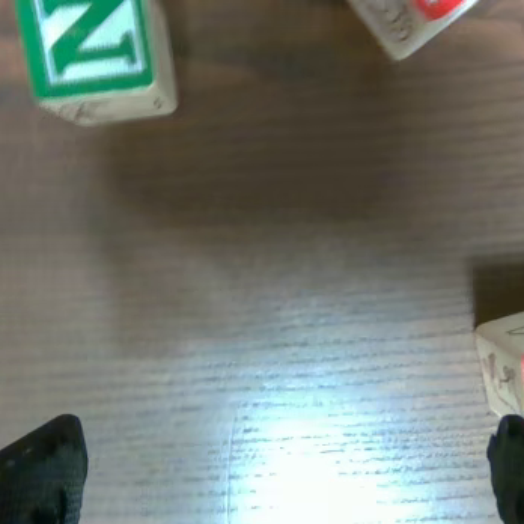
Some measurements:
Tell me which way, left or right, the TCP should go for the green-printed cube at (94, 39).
Left
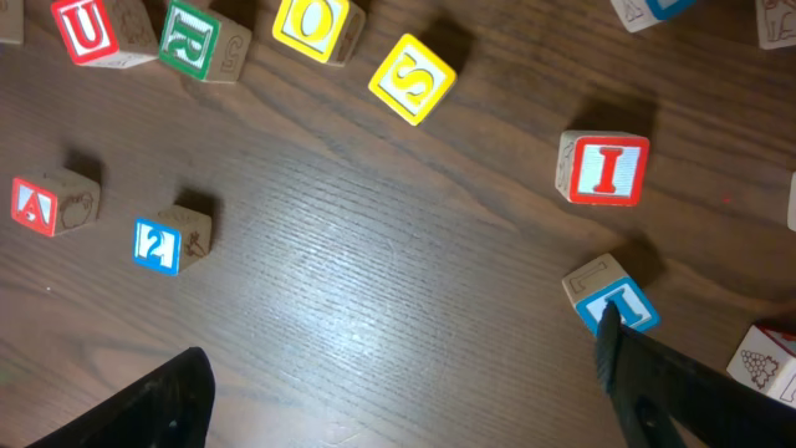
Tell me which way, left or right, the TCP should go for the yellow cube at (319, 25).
Left
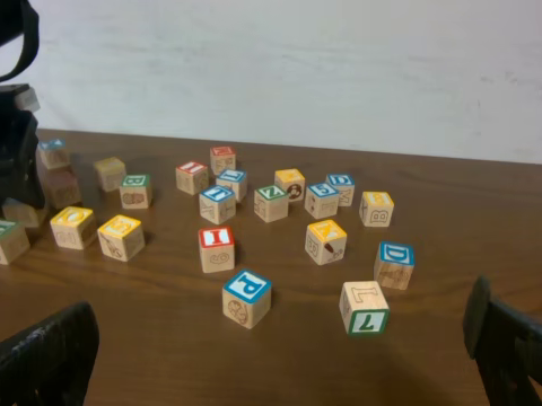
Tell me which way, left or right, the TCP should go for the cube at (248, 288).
Left
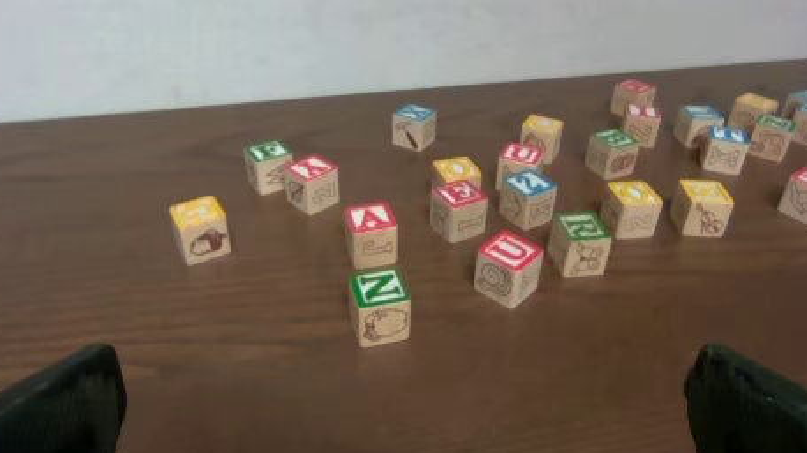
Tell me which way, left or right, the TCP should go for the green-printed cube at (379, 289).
Left
